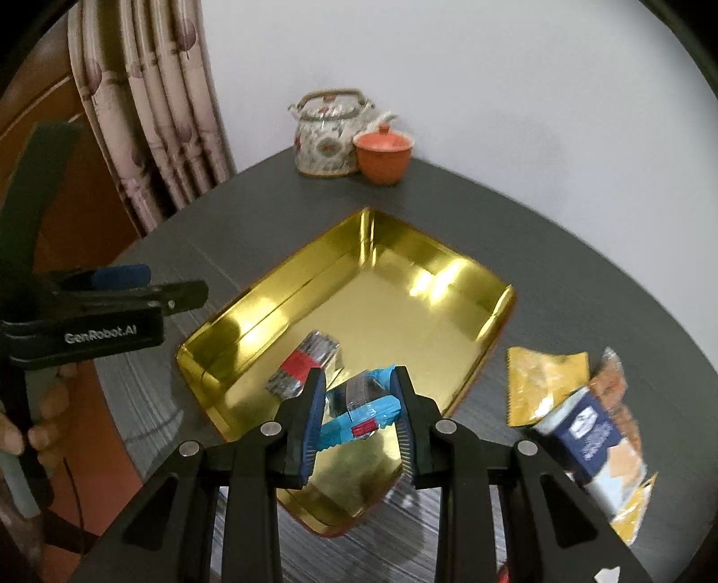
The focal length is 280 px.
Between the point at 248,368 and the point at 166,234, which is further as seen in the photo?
the point at 166,234

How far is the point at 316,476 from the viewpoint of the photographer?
175mm

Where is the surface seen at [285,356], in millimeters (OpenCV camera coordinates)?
(-62, 43, 230)

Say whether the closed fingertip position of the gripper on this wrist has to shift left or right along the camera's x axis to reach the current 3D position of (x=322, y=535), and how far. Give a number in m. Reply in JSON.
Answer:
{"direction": "left", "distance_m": 0.020}

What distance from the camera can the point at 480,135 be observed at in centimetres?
34.3

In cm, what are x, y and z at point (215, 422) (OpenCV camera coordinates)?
(-9.4, 7.7, 15.5)

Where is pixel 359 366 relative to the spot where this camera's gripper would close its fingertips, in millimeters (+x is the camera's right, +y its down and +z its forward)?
(1, 13, 96)

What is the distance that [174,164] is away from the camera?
0.697 meters

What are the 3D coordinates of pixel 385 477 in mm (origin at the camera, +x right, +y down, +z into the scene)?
(20, 124, 173)

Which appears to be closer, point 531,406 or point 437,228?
point 531,406

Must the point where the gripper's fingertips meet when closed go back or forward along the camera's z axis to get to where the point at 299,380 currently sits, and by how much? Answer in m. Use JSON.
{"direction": "forward", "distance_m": 0.053}

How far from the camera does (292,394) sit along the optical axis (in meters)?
0.177

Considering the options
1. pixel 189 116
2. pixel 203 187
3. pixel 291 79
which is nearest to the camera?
pixel 291 79

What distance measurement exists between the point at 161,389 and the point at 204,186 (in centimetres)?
89.8

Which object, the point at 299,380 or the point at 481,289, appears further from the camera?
the point at 481,289

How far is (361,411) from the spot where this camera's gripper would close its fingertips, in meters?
0.030

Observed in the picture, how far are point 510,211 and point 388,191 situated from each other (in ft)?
0.622

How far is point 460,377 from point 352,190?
0.297 m

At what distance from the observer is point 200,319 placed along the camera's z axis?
256 millimetres

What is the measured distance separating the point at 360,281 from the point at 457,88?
345 millimetres

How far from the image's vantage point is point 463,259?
0.234 meters

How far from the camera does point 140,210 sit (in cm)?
68.0

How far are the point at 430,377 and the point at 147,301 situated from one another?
0.204 metres

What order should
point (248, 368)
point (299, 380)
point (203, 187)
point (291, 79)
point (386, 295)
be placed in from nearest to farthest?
1. point (299, 380)
2. point (248, 368)
3. point (386, 295)
4. point (291, 79)
5. point (203, 187)

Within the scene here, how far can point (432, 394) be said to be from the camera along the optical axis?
0.209 meters

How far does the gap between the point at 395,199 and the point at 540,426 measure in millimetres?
329

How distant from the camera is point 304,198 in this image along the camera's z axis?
37.4 cm
